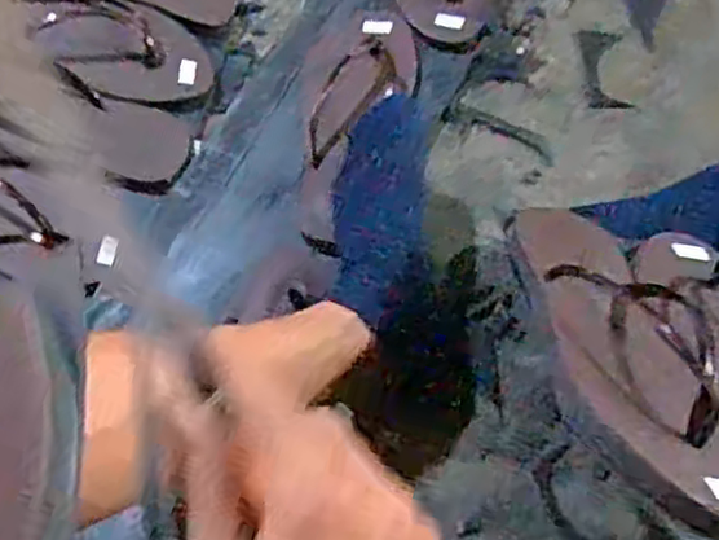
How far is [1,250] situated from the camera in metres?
0.655

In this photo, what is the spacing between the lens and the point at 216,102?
0.758 meters

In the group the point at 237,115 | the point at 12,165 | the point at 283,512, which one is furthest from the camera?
the point at 237,115

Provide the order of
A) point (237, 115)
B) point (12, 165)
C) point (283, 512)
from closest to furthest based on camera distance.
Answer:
point (283, 512) < point (12, 165) < point (237, 115)

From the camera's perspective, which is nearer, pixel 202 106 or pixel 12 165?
pixel 12 165

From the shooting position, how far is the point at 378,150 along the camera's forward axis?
716 millimetres

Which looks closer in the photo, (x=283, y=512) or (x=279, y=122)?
(x=283, y=512)

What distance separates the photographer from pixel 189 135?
739 millimetres

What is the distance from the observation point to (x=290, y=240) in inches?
27.08

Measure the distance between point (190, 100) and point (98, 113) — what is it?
0.255 feet

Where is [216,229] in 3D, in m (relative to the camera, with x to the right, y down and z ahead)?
(-0.113, -0.032, 0.690)

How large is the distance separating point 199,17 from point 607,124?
1.225 feet

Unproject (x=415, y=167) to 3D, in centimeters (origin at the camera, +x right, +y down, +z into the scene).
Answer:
(4.5, -8.3, 71.5)

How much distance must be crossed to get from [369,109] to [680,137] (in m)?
0.262

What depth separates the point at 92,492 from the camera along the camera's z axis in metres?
0.270

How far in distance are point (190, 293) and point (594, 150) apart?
352 mm

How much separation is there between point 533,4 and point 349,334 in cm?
41.7

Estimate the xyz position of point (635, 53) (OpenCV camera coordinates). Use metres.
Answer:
(0.245, -0.192, 0.785)

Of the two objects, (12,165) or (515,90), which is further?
(515,90)

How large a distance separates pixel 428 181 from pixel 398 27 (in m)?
0.155

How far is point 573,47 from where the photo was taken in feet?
2.581

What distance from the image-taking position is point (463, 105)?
0.753 metres

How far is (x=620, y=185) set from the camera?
71.8 cm
